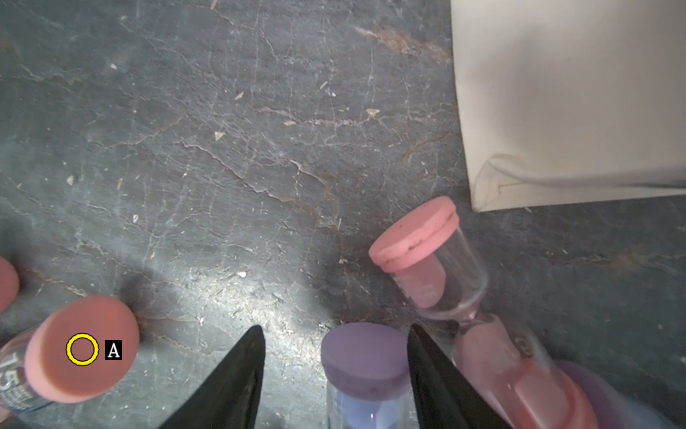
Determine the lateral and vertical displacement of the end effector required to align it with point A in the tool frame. You point straight at point A after moving 12 centimeters left and 2 centimeters down.
